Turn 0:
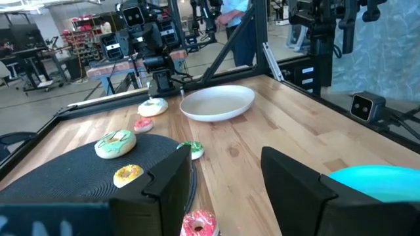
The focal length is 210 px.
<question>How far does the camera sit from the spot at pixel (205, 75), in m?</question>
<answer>~0.77 metres</answer>
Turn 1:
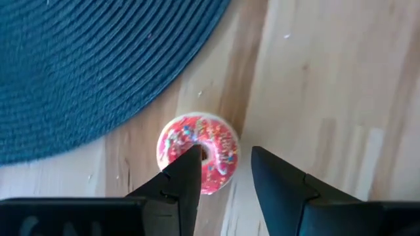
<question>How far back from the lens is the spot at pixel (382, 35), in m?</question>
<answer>~0.13 metres</answer>
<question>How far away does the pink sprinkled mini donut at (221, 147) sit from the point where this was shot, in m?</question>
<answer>~0.12 metres</answer>
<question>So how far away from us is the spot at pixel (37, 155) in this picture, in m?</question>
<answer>~0.14 metres</answer>
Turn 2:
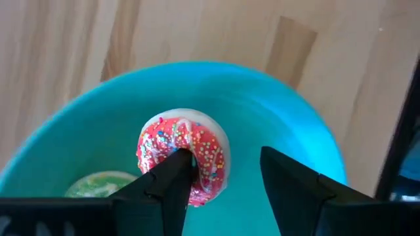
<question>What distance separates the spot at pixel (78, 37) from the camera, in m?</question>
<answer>~0.11 metres</answer>
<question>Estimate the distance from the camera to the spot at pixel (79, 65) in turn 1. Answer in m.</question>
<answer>~0.14 metres</answer>
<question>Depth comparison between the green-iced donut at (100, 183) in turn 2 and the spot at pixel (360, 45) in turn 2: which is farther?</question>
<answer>the spot at pixel (360, 45) in turn 2</answer>
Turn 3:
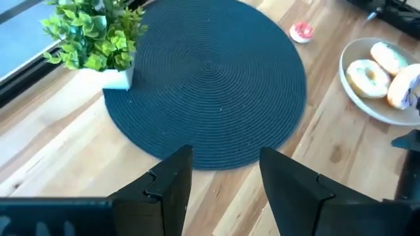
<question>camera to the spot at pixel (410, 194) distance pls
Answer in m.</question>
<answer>~0.20 metres</answer>
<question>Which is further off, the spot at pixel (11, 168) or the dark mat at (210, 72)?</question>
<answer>the dark mat at (210, 72)</answer>
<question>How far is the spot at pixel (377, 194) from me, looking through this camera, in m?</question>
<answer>~0.35 metres</answer>
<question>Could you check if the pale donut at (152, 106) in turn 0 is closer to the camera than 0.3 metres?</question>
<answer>nope</answer>
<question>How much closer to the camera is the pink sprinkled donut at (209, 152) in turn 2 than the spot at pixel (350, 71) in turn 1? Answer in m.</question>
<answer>0.04 metres</answer>
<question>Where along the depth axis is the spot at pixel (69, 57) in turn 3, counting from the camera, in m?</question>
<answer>~0.25 metres</answer>
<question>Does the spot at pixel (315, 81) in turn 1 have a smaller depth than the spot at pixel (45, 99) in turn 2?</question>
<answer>nope</answer>
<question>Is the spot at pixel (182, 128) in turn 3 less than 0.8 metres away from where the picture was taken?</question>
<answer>yep</answer>
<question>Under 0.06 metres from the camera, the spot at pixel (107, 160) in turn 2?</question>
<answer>nope</answer>
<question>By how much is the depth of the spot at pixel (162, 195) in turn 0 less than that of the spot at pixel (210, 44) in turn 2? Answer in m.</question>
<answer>0.06 metres</answer>
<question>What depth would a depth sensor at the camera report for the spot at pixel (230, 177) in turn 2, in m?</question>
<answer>~0.14 metres</answer>
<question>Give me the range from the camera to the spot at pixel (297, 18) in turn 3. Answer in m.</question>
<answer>~0.49 metres</answer>
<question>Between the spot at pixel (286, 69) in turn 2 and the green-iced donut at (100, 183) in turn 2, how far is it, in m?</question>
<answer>~0.13 metres</answer>
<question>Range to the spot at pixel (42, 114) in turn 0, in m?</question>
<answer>~3.09 metres</answer>
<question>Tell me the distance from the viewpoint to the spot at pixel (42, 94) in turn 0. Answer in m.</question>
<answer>~4.06 metres</answer>
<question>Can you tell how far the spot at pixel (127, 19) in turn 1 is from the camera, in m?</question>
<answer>~0.13 metres</answer>
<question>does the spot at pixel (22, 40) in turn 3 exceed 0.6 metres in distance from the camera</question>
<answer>nope</answer>
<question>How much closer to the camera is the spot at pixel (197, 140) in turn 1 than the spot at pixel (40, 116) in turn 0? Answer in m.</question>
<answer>2.93 metres</answer>
